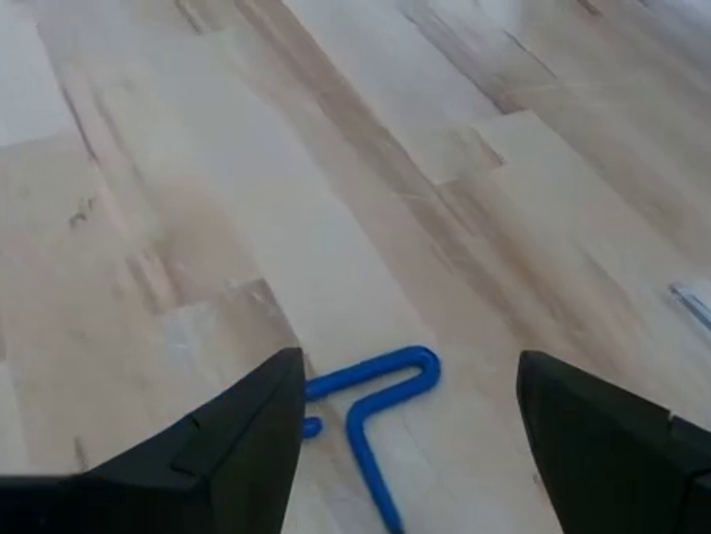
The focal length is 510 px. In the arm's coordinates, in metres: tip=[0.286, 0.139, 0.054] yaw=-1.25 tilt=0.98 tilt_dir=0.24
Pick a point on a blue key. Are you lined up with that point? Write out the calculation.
Blue key: pixel (368, 402)
Where the gripper would land if lowered straight down: (376, 463)
Gap right in the image ≈ -0.003 m
Gap up in the image ≈ 0.020 m
Image right, in the arm's axes = (cos(yaw), sin(yaw)) = (cos(-1.25), sin(-1.25)) = (0.315, -0.949)
Image up, in the arm's axes = (-sin(yaw), cos(yaw)) = (0.949, 0.315)
Move = gap right × image right + gap up × image up = -0.003 × (0.315, -0.949) + 0.020 × (0.949, 0.315) = (0.018, 0.009) m
Target = tip + move = (0.286, 0.139) + (0.018, 0.009) = (0.304, 0.148) m
Distance to move = √(0.018² + 0.009²) = 0.02012 m
Lined up (within 0.02 m)? 0.02012 ≥ 0.02, so no
